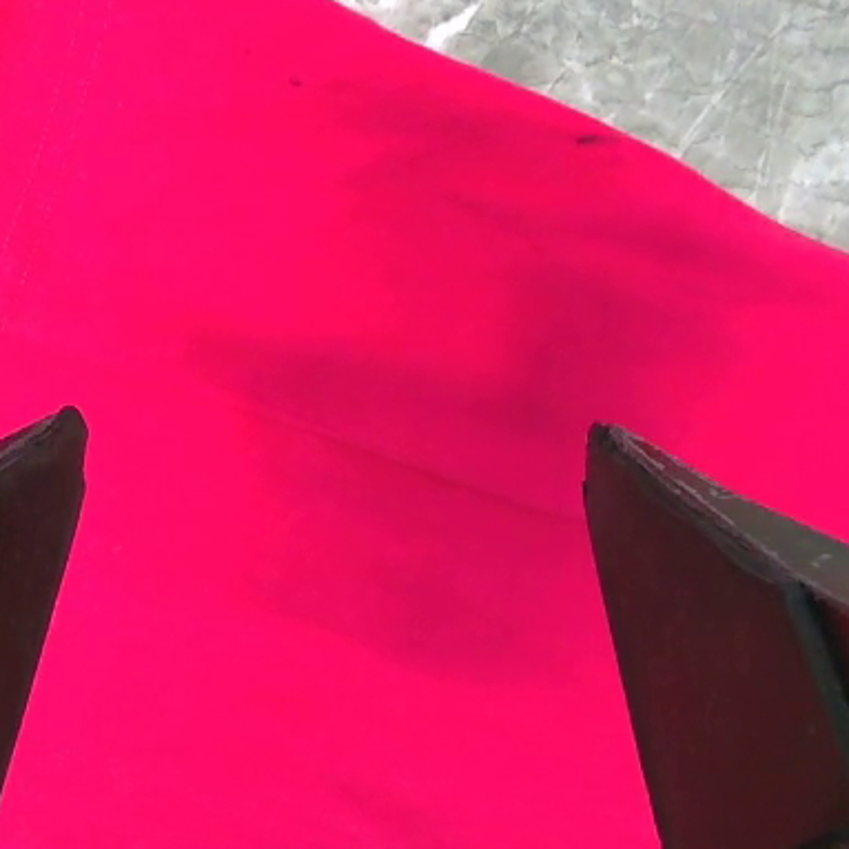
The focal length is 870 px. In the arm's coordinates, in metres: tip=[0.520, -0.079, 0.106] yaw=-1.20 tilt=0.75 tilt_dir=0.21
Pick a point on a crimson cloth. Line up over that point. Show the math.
Crimson cloth: pixel (338, 284)
Going straight down, the gripper lands at: (301, 356)
Offset right in the picture ≈ 0.009 m
Offset up in the picture ≈ 0.019 m
Picture right, in the arm's axes = (cos(yaw), sin(yaw)) = (cos(-1.20), sin(-1.20)) = (0.362, -0.932)
Picture up, in the arm's axes = (-sin(yaw), cos(yaw)) = (0.932, 0.362)
Move = offset right × picture right + offset up × picture up = 0.009 × (0.362, -0.932) + 0.019 × (0.932, 0.362) = (0.021, -0.002) m
Goal = tip + move = (0.520, -0.079) + (0.021, -0.002) = (0.541, -0.081) m
Distance to move = √(0.021² + (-0.002)²) = 0.021 m
Lined up to begin with (within 0.02 m)? 0.021 ≥ 0.02, so no
